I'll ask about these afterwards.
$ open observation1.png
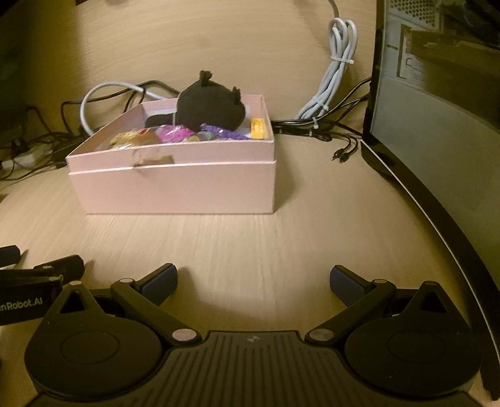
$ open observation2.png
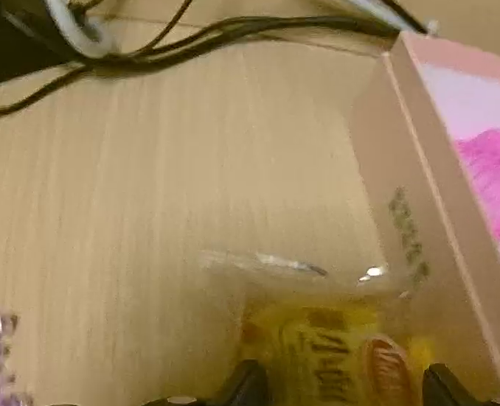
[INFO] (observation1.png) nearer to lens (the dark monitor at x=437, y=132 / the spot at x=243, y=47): the dark monitor at x=437, y=132
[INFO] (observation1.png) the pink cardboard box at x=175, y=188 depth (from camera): 17.9 cm
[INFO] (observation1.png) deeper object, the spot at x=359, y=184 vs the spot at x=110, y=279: the spot at x=359, y=184
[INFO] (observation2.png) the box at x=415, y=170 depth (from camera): 23.3 cm
